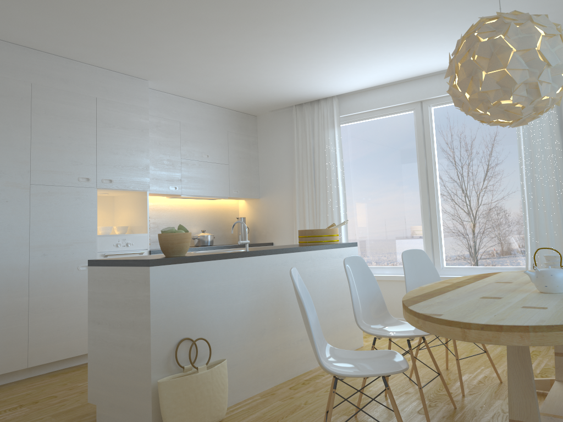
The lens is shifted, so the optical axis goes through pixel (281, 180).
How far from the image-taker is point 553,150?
14.7 ft

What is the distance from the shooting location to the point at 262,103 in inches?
241

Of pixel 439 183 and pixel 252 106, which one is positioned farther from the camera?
pixel 252 106

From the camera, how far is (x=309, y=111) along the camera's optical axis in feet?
20.3

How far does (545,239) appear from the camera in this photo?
446 cm

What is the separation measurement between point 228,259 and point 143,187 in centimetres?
205

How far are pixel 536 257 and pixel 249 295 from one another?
286cm

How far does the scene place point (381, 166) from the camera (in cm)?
570

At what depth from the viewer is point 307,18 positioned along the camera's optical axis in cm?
377

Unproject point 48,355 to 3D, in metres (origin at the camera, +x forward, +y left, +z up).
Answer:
(3.96, 1.89, -1.42)

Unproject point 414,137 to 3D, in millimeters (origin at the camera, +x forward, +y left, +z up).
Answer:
(5480, -1502, 487)

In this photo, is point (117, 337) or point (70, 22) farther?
point (70, 22)

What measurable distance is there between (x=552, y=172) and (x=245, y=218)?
146 inches

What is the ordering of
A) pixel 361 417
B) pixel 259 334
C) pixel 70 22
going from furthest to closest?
pixel 70 22
pixel 259 334
pixel 361 417

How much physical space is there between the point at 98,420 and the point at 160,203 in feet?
10.3

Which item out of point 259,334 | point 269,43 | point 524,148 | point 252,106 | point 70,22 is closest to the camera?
point 259,334

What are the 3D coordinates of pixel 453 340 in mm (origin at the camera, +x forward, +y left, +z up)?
(3200, -1134, -1054)

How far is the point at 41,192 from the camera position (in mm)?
4046

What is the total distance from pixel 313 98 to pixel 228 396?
385 cm

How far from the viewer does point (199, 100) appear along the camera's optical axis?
5.87 meters

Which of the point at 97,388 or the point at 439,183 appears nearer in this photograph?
the point at 97,388

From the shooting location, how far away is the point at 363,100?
579cm

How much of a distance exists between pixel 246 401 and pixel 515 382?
1.73 metres
